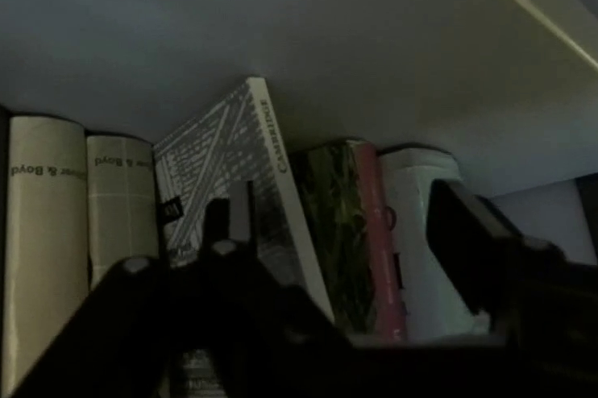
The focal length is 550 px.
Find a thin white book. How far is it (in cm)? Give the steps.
Pixel: (48, 252)
Edges: (6, 257), (87, 260)
Apparent size = sqrt((87 - 6)**2 + (260 - 257)**2) = 81 px
True size ~ 2.5 cm
Distance = focal length * true size / apparent size = 550 * 2.5 / 81 = 17.0 cm
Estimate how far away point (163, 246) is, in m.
0.208
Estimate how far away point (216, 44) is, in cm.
15.0
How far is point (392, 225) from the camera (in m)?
0.212
